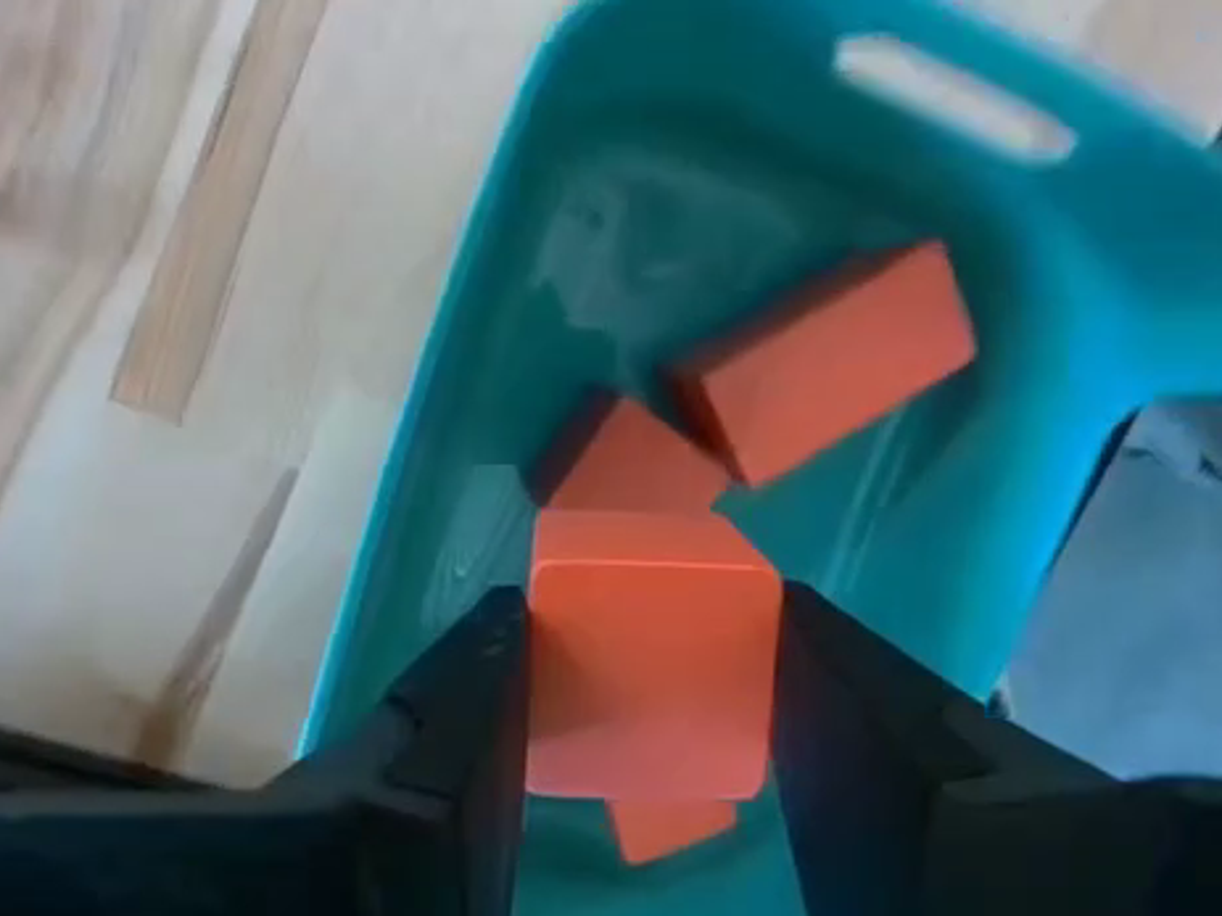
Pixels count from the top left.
How much does the orange block at (864, 341) measure along its longest side (centimetres)? Just the number.
6.4
Check whether the width of the orange block at (864, 341) is under 1 cm. Return a boolean.
False
Along the viewing direction, how far away is the teal tray at (706, 167) (centimetres)? Just the number.
19.9
